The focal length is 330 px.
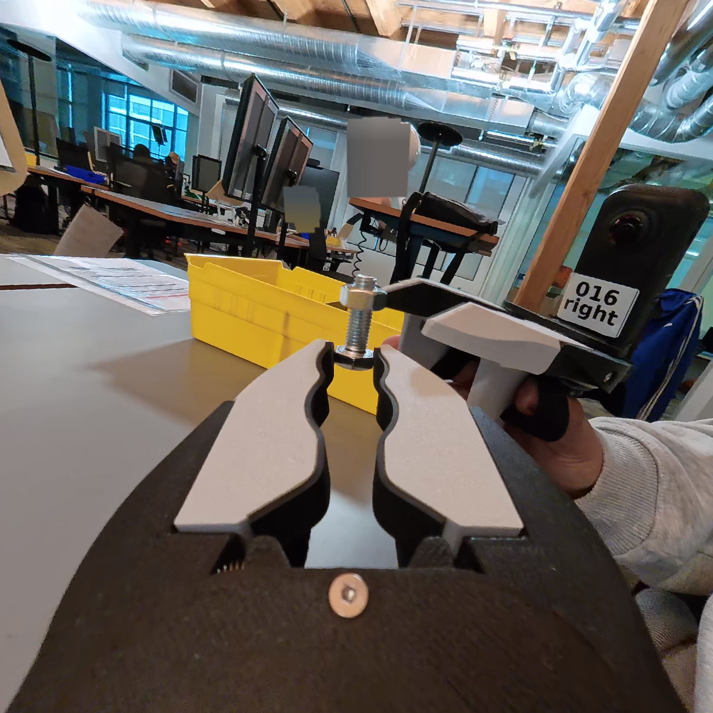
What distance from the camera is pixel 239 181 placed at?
1.08 m

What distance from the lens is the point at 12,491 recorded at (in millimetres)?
177

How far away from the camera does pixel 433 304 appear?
0.521ft

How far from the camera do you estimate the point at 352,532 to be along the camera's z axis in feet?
0.70

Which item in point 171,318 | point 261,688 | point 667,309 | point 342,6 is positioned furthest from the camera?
point 342,6

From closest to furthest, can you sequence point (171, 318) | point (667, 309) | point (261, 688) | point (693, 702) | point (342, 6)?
point (261, 688)
point (693, 702)
point (171, 318)
point (667, 309)
point (342, 6)

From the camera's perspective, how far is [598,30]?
2.30 metres

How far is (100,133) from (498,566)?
5004 millimetres

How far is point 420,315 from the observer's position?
0.520 feet

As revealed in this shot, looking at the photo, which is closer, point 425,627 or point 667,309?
point 425,627

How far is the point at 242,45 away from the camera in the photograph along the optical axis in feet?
15.50

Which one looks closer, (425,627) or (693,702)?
(425,627)

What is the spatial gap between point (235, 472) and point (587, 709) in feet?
0.22

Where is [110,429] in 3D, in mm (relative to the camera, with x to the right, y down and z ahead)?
(-180, 55, 239)

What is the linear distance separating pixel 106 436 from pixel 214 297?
20.3 centimetres

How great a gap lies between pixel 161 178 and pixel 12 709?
3955 mm

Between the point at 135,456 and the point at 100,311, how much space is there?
0.999 ft

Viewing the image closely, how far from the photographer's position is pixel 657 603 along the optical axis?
0.778 feet

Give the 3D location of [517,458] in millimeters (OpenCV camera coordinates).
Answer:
(38, 24, 76)

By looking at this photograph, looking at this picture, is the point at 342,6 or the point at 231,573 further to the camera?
the point at 342,6

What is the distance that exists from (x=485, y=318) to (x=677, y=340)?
86.36 inches

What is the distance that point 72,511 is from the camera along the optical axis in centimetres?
17.5

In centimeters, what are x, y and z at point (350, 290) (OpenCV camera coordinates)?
(-0.2, -2.5, 12.8)
